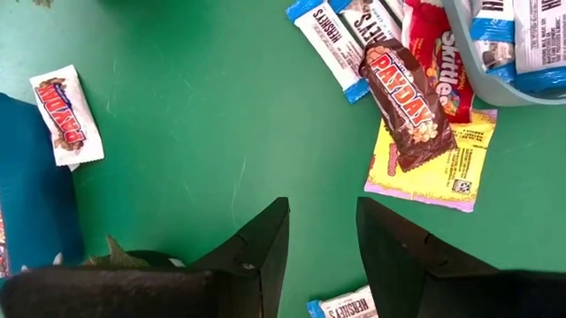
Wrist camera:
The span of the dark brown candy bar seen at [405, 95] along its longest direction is 0.092 m.
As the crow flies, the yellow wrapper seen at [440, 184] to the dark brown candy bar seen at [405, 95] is 0.074 m.
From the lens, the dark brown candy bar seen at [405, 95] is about 0.193 m away.
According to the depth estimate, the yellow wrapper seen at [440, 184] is 0.214 m from the camera.
